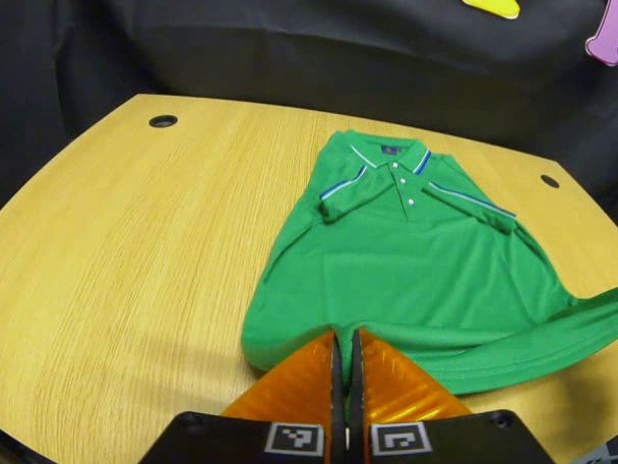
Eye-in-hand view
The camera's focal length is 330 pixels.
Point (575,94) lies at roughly 50.1 centimetres from the camera.
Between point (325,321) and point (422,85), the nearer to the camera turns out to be point (325,321).
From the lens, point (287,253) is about 33.8 centimetres away.
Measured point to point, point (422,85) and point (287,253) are 50.9 centimetres apart.
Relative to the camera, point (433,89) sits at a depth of 58.4 centimetres.
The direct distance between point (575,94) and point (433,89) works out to 37.0 centimetres.
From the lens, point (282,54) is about 55.8 centimetres away.
